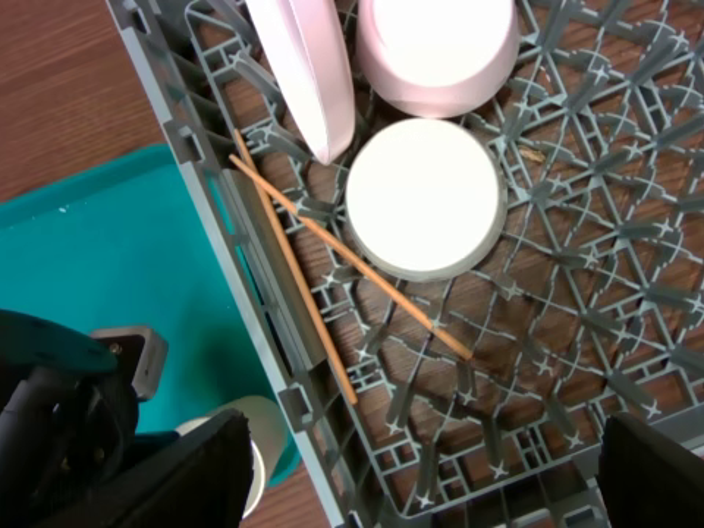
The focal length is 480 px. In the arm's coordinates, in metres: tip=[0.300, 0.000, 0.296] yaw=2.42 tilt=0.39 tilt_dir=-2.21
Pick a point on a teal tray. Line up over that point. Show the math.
Teal tray: pixel (87, 255)
Spot straight below the gripper: (438, 289)
Gap right in the picture ≈ -0.307 m
Gap up in the picture ≈ 0.027 m
Picture right, in the arm's axes = (cos(yaw), sin(yaw)) = (cos(2.42), sin(2.42)) = (-0.751, 0.661)
Picture up, in the arm's axes = (-sin(yaw), cos(yaw)) = (-0.661, -0.751)
Move = gap right × picture right + gap up × picture up = -0.307 × (-0.751, 0.661) + 0.027 × (-0.661, -0.751) = (0.213, -0.223) m
New position = tip + move = (0.300, 0.000) + (0.213, -0.223) = (0.513, -0.223) m
Distance to move = √(0.213² + (-0.223)²) = 0.308 m
Lined up already (within 0.02 m)? 0.308 ≥ 0.02, so no
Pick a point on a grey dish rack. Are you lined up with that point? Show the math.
Grey dish rack: pixel (678, 81)
Spot straight below the gripper: (438, 289)
Gap right in the picture ≈ 0.186 m
Gap up in the picture ≈ 0.164 m
Picture right, in the arm's axes = (cos(yaw), sin(yaw)) = (cos(2.42), sin(2.42)) = (-0.751, 0.661)
Picture up, in the arm's axes = (-sin(yaw), cos(yaw)) = (-0.661, -0.751)
Move = gap right × picture right + gap up × picture up = 0.186 × (-0.751, 0.661) + 0.164 × (-0.661, -0.751) = (-0.248, 0.000) m
New position = tip + move = (0.300, 0.000) + (-0.248, 0.000) = (0.052, 0.000) m
Distance to move = √((-0.248)² + 0.000²) = 0.248 m
Lined up (within 0.02 m)? 0.248 ≥ 0.02, so no
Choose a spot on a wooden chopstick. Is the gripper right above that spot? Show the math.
Wooden chopstick: pixel (338, 368)
Spot straight below the gripper: (438, 289)
Gap right in the picture ≈ -0.080 m
Gap up in the picture ≈ -0.062 m
Picture right, in the arm's axes = (cos(yaw), sin(yaw)) = (cos(2.42), sin(2.42)) = (-0.751, 0.661)
Picture up, in the arm's axes = (-sin(yaw), cos(yaw)) = (-0.661, -0.751)
Move = gap right × picture right + gap up × picture up = -0.080 × (-0.751, 0.661) + (-0.062) × (-0.661, -0.751) = (0.101, -0.006) m
New position = tip + move = (0.300, 0.000) + (0.101, -0.006) = (0.401, -0.006) m
Distance to move = √(0.101² + (-0.006)²) = 0.101 m
Lined up (within 0.02 m)? 0.101 ≥ 0.02, so no
